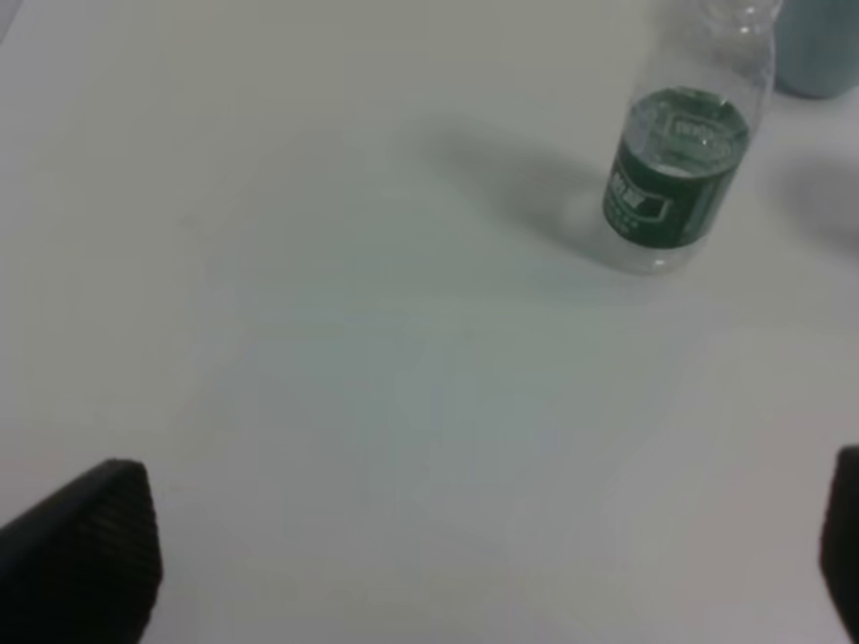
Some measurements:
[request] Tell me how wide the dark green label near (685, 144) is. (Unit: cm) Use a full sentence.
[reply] The span of the dark green label near (685, 144) from edge to edge is 5.1 cm.
